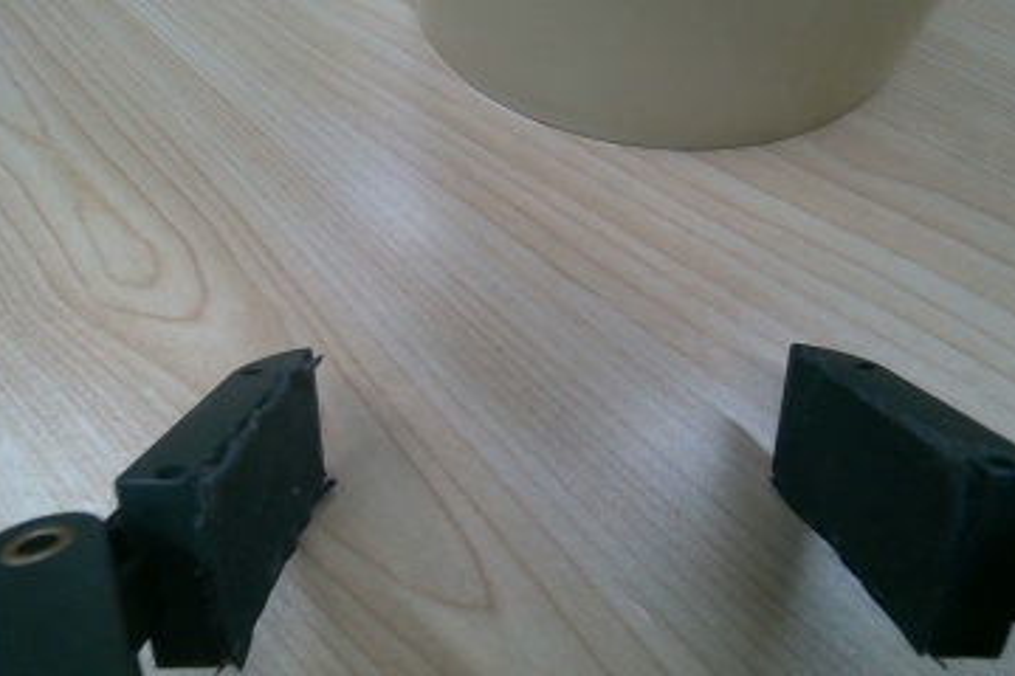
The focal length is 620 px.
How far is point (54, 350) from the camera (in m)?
0.113
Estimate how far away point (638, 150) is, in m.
0.139
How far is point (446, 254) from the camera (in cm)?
12.5
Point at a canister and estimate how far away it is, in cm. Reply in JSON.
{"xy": [675, 69], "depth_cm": 12.1}
